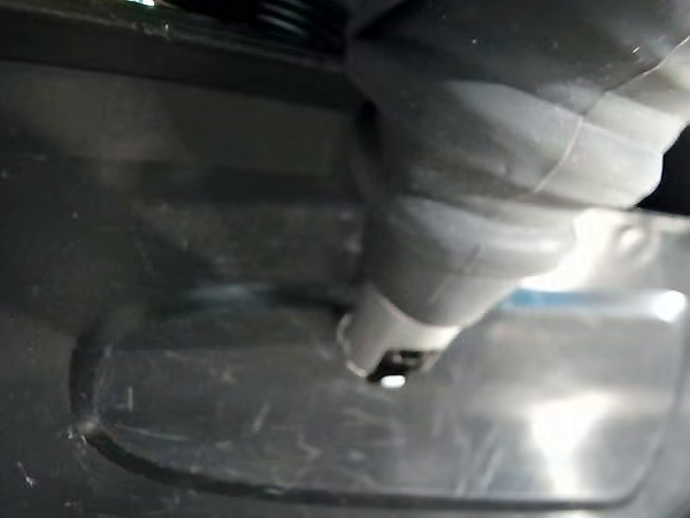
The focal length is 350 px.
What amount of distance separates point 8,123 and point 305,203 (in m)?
0.070

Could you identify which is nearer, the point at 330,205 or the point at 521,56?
the point at 521,56

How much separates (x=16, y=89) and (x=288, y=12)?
0.209ft

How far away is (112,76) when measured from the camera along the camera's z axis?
83 millimetres

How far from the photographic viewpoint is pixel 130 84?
8.4cm

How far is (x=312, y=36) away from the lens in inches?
3.26

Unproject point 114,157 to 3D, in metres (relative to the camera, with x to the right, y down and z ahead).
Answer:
(-0.059, -0.026, 0.091)

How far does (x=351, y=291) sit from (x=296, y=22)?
2.84 inches

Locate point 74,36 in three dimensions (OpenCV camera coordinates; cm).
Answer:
(-5.6, -4.6, 7.3)

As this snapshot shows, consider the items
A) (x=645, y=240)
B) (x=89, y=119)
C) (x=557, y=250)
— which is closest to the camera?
(x=557, y=250)

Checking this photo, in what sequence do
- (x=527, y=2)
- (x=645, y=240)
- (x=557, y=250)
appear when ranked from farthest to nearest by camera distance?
(x=645, y=240)
(x=557, y=250)
(x=527, y=2)

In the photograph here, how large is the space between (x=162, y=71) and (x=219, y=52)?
0.016 m

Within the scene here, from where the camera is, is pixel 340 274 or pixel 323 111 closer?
pixel 323 111

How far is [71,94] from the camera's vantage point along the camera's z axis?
0.271ft

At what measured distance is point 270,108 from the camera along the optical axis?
0.089 metres

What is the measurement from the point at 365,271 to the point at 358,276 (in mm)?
36

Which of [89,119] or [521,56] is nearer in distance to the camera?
[521,56]

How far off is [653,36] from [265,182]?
83 mm

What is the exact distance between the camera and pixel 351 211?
0.101m

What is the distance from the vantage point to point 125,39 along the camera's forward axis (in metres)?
0.074

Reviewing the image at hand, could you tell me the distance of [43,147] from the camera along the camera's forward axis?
0.279ft

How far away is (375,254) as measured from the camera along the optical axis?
68 millimetres

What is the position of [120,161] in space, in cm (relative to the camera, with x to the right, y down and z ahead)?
(-5.8, -2.5, 9.2)
